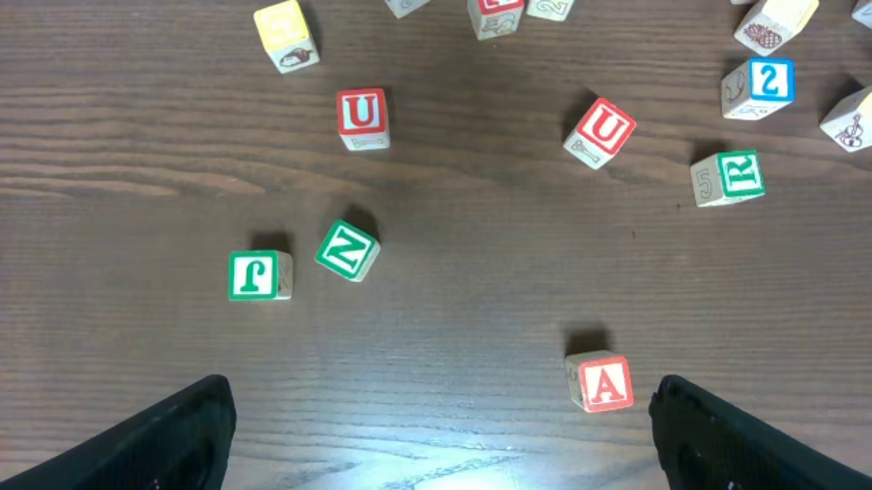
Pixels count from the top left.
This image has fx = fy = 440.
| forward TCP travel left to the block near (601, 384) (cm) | 13.2 |
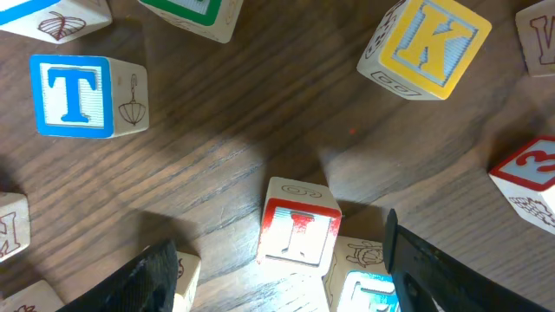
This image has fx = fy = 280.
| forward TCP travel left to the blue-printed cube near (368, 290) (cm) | 1.1 |
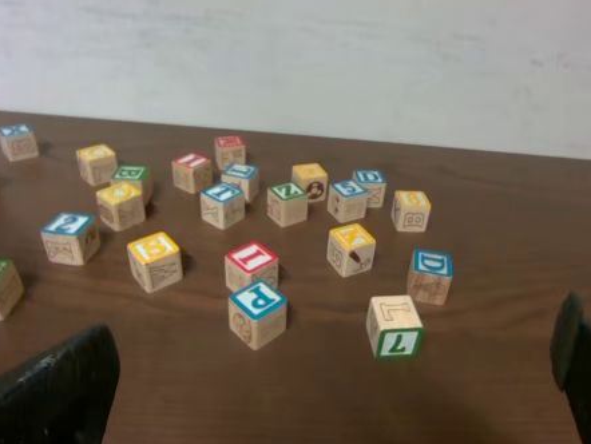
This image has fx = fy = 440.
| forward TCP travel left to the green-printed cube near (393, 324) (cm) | 15.8 |
